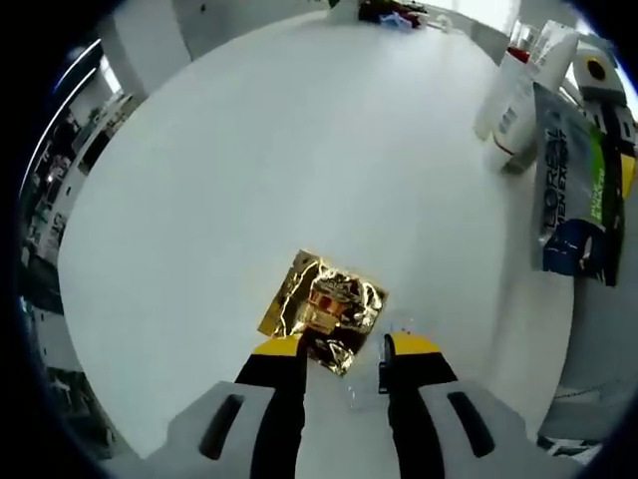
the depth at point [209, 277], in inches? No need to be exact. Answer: 5 inches
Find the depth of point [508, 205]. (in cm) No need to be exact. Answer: 15 centimetres
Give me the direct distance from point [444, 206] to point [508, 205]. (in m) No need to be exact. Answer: 0.08 metres
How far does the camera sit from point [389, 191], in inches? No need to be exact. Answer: 6 inches
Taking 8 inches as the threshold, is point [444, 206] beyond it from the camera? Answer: no
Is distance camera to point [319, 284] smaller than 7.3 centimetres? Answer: no
